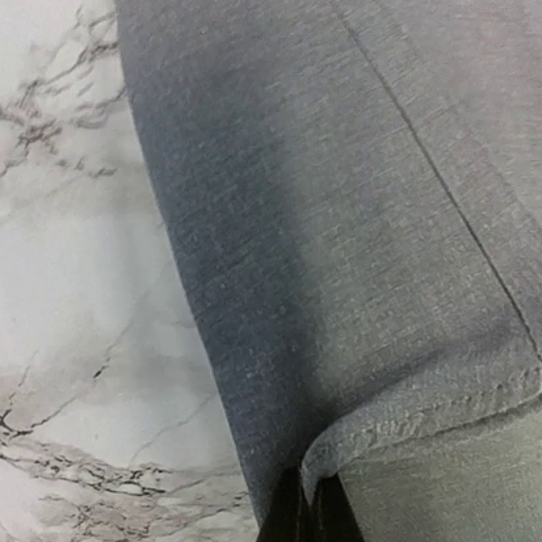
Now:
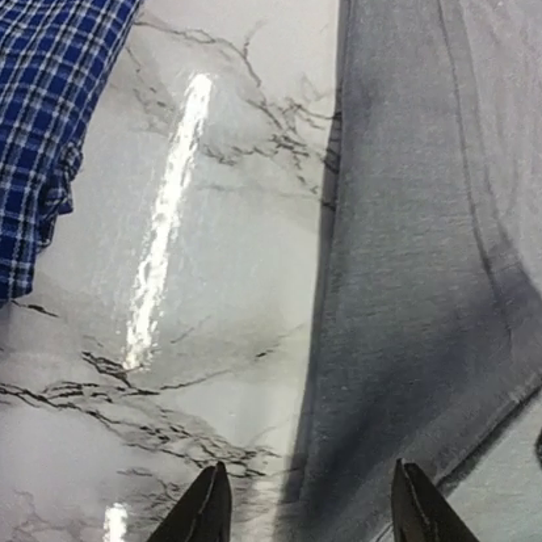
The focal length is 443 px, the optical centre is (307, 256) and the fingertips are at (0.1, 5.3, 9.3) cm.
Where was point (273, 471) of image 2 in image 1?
[172, 487]
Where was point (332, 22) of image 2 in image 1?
out of view
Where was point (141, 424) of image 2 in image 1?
[33, 459]
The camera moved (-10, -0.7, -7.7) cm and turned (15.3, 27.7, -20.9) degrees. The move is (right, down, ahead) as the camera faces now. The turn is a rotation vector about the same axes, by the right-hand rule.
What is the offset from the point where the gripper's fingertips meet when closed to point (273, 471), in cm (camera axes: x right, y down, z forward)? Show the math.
Match in image 1: (172, 487)
Lens distortion: significant, but it mostly cancels in the depth
Without the rotation = (172, 487) rotated by (-15.3, -27.7, 20.9) degrees = (-402, 662)
Disparity in x = -402 - 273 = -675 px
Pixels from centre = -402 - 307 = -709 px
Depth = (focal length * move right - pixels from centre * move ahead) / disparity = (443 * (-10) - (-709) * (-7.7)) / (-675) = (-4430 - 5459.3) / (-675) = -9889.3 / (-675) = 14.7 cm
Right of the camera: about -1.2 cm
Down from the camera: about 7.8 cm
Offset = (right, down, depth) - fingertips = (-1.2, 7.8, 14.7) - (0.1, 5.3, 9.3) = (-1.3, 2.5, 5.4) cm
Would the fingertips close on that exact spot? no
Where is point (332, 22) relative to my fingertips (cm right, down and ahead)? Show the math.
Match in image 1: out of view, so can't triangulate
Depth: about 16.2 cm
Right of the camera: about 1.0 cm
Down from the camera: about -9.4 cm
Offset = (right, down, depth) - fingertips = (1.0, -9.4, 16.2) - (0.1, 5.3, 9.3) = (0.9, -14.7, 6.9) cm
Would the fingertips close on that exact spot? no
